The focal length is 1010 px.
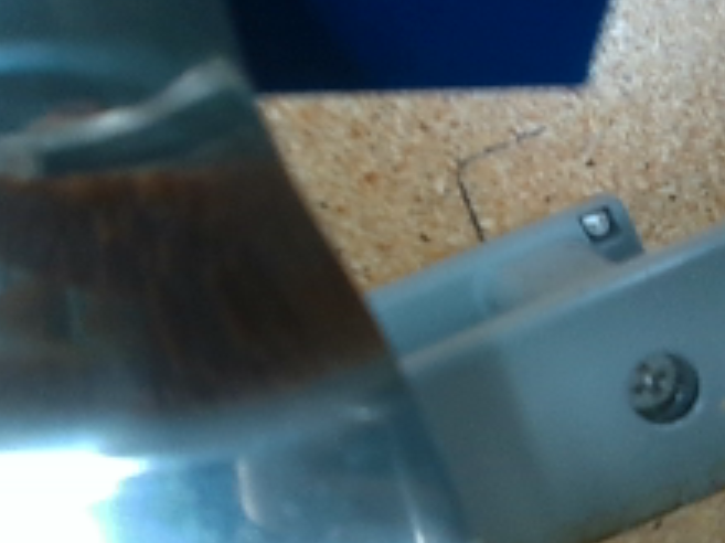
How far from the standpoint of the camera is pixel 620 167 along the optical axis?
6.37 inches

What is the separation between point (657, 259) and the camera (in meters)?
0.099

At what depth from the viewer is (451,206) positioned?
0.161m

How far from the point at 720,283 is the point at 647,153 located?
0.067 metres

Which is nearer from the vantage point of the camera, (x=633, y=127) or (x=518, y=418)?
(x=518, y=418)

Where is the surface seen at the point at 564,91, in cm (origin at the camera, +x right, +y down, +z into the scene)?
(3.2, -2.8, 16.1)

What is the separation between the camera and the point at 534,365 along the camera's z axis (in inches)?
3.88

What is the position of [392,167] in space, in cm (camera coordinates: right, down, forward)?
(0.5, -1.7, 16.1)

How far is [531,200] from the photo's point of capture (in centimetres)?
16.2

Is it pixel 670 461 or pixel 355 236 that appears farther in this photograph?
pixel 355 236

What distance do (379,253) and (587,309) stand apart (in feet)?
0.218

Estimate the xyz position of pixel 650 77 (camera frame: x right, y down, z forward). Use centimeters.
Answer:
(4.5, -3.0, 16.1)

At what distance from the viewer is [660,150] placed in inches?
6.37

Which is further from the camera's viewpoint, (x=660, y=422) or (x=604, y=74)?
(x=604, y=74)

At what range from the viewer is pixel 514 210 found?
0.162 meters

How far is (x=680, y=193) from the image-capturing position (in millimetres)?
162

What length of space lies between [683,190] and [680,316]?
0.069 meters

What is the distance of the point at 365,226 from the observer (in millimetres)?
162

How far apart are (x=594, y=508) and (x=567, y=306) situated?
0.020 m

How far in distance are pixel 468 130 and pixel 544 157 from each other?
13 millimetres
